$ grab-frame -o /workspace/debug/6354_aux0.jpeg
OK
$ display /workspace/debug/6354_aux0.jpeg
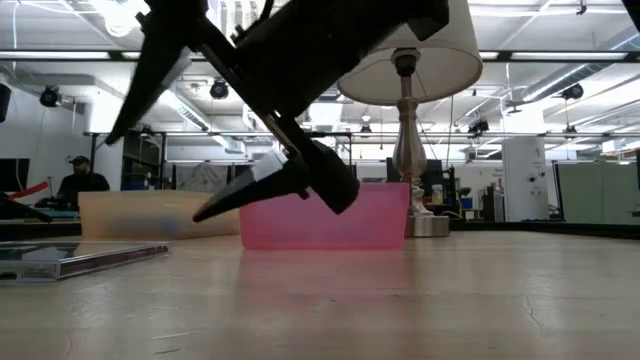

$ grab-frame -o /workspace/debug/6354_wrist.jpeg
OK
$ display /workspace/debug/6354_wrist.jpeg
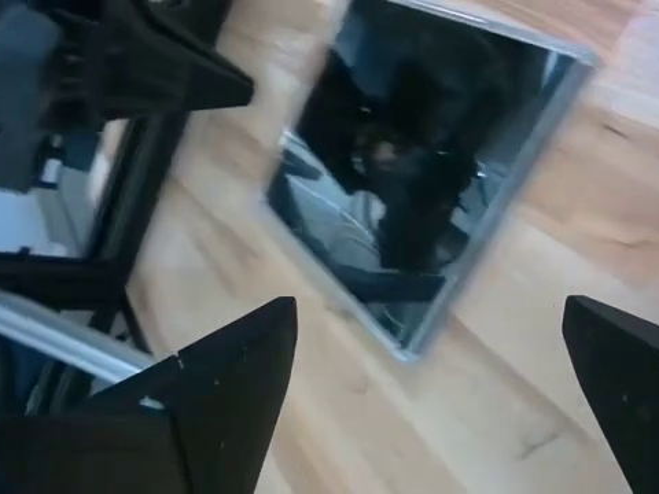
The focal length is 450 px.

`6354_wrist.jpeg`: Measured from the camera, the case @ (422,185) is 185 mm away.
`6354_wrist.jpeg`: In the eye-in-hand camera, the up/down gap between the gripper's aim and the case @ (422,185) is 13 mm up.
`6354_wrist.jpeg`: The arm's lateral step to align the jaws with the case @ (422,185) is 1 mm to the left.
